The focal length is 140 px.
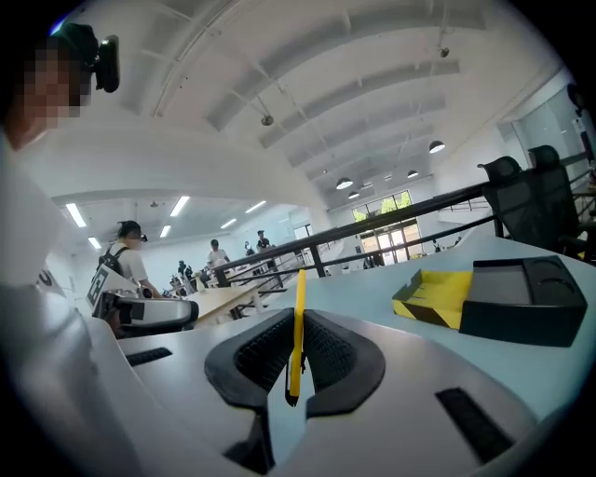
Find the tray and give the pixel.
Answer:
(526, 301)

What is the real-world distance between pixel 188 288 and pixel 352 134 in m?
6.756

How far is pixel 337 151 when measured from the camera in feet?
14.147

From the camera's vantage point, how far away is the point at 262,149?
3.554 meters

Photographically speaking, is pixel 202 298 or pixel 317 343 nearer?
pixel 317 343

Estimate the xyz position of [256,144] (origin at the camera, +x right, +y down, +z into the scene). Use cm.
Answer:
(-112.7, -257.4, 333.7)

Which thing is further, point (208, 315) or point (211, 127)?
point (211, 127)

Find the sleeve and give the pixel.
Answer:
(437, 297)

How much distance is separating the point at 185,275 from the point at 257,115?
4.580 metres

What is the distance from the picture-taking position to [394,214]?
889 mm

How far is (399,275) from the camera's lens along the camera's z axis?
55.6cm

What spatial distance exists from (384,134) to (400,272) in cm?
523.7

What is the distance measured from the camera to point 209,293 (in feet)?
4.631

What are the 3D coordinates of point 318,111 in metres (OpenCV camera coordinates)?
(0.506, -3.089, 2.688)

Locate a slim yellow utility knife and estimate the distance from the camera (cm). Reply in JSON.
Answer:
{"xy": [296, 336], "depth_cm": 9.8}

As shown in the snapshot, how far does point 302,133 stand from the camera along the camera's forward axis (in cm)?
342.4

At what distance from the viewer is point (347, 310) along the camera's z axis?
1.471 feet

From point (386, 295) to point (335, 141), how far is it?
4878 millimetres

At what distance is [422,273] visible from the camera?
0.392m

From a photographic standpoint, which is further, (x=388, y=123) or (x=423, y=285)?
(x=388, y=123)
